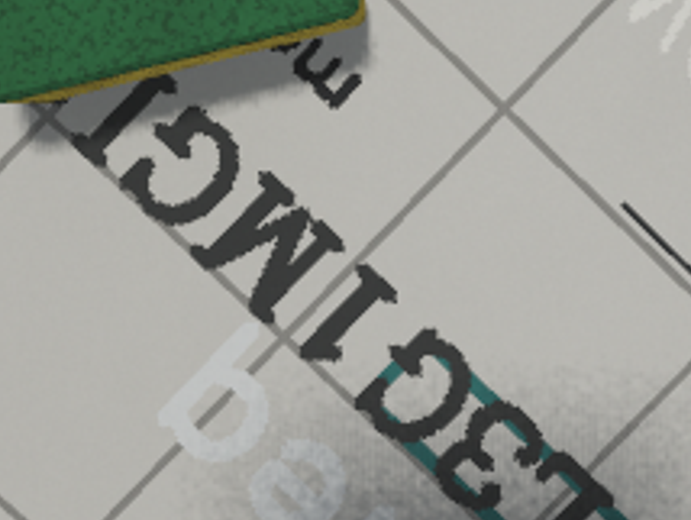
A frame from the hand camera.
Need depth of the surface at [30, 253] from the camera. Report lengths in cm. 28.2
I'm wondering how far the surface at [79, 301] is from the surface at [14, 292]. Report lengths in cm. 1.1
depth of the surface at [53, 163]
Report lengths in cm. 28.0
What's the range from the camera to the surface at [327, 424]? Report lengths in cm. 28.3
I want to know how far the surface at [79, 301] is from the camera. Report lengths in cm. 28.2
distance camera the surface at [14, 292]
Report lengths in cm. 28.3
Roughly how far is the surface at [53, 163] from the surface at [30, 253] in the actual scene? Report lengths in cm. 1.6
